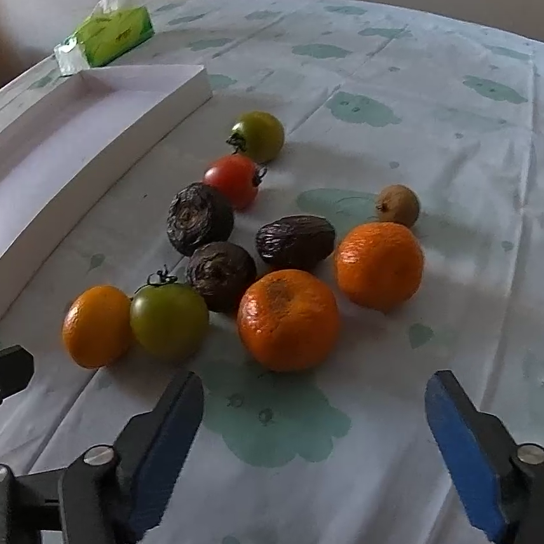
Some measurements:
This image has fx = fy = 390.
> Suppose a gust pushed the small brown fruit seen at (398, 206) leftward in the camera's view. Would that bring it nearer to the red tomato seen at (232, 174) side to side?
yes
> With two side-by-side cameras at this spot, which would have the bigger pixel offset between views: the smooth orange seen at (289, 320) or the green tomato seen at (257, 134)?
the smooth orange
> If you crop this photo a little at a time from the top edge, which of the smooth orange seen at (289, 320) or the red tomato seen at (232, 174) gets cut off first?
the red tomato
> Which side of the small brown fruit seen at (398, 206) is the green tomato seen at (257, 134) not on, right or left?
right
